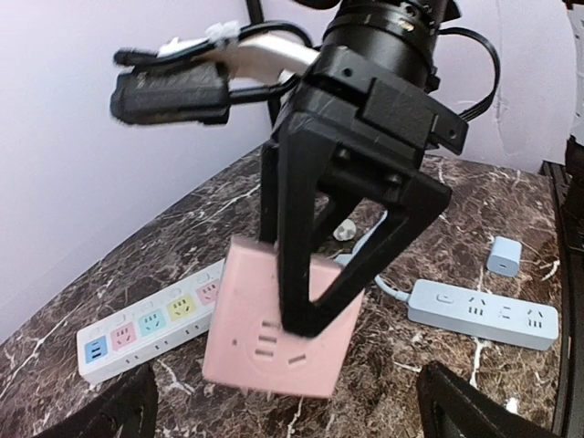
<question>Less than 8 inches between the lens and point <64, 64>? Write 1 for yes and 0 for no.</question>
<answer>0</answer>
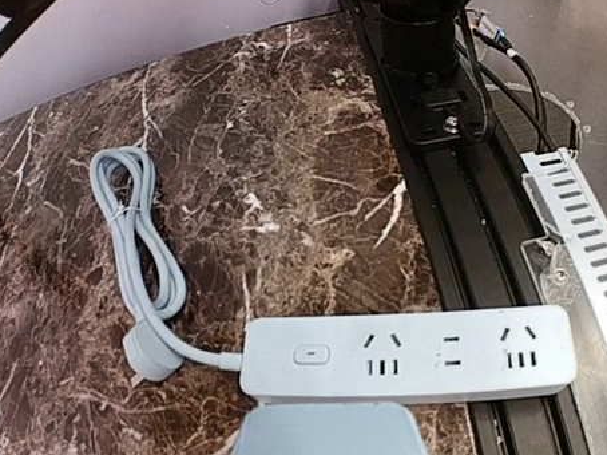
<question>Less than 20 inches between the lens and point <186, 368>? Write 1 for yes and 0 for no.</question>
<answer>1</answer>
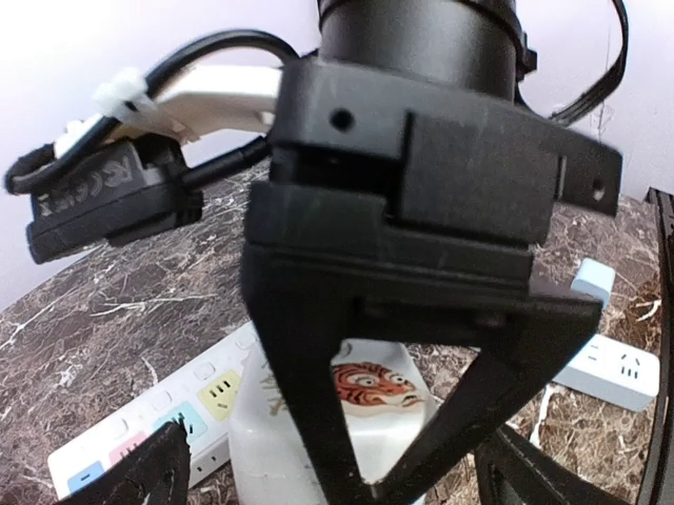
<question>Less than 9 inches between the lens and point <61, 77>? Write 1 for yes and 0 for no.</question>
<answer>0</answer>
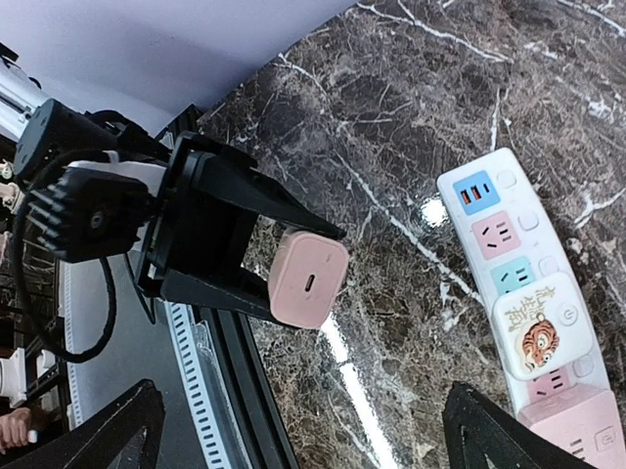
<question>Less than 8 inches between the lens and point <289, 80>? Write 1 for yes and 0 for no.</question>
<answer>0</answer>
